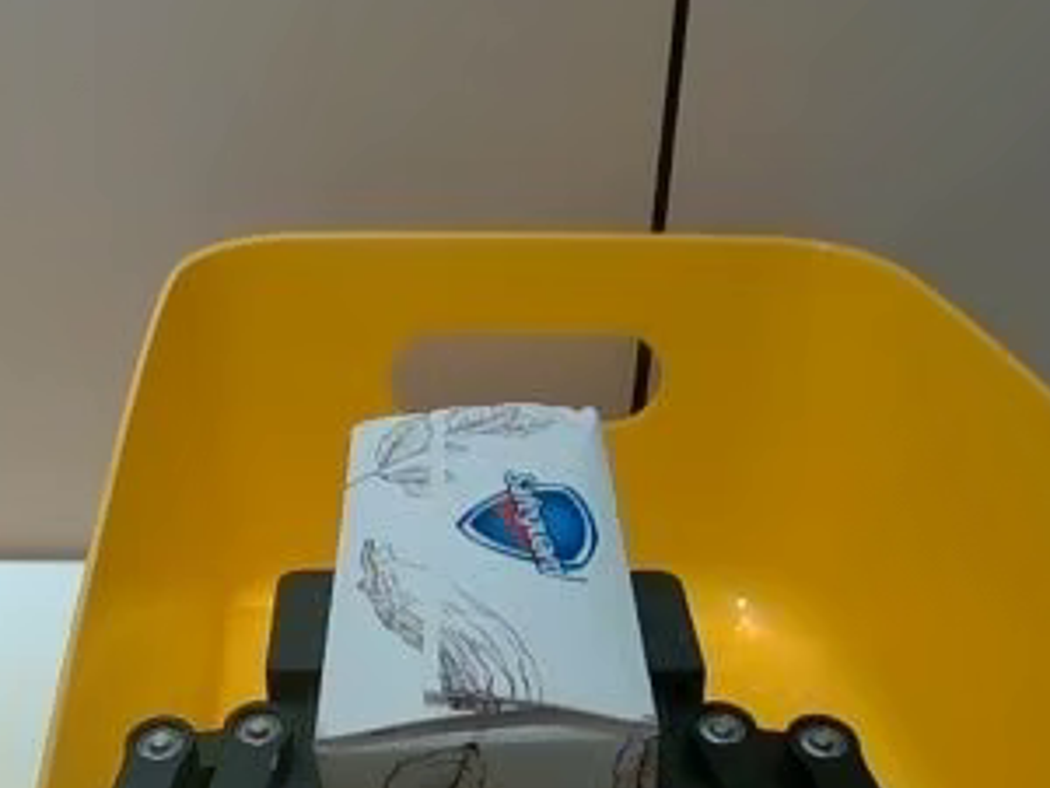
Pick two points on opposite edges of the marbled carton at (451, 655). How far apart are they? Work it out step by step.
True size ~ 3.5 cm
Edges: (322, 658), (641, 653)
Size in pixels = sqrt((641 - 322)**2 + (658 - 653)**2) = 319 px
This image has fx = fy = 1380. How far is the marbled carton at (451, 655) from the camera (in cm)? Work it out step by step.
Distance from the camera = focal length * true size / size in pixels = 1380 * 3.5 / 319 = 15.1 cm
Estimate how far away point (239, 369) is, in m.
0.39
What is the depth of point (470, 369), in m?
0.42
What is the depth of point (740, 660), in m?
0.40
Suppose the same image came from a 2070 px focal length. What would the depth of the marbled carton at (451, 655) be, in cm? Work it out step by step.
Distance from the camera = focal length * true size / size in pixels = 2070 * 3.5 / 319 = 22.7 cm
